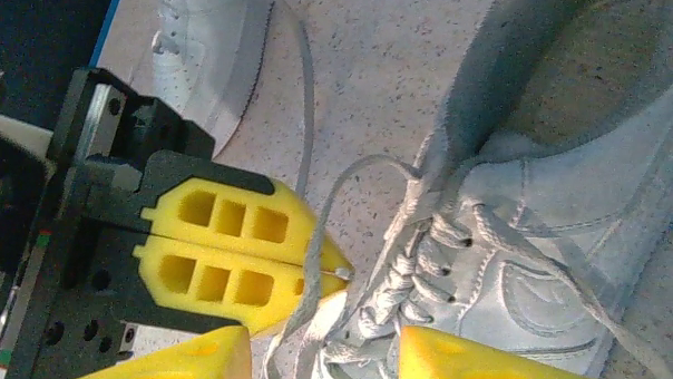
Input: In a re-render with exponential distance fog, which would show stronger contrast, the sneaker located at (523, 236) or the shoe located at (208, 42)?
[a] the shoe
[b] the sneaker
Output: b
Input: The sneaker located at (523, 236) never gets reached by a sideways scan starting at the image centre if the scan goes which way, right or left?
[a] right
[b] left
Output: b
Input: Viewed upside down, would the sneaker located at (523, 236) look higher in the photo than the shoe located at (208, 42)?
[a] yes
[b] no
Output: a
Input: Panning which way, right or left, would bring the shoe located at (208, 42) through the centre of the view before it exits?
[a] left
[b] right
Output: a
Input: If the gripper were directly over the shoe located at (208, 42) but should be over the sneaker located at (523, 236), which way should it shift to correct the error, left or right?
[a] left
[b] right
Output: b
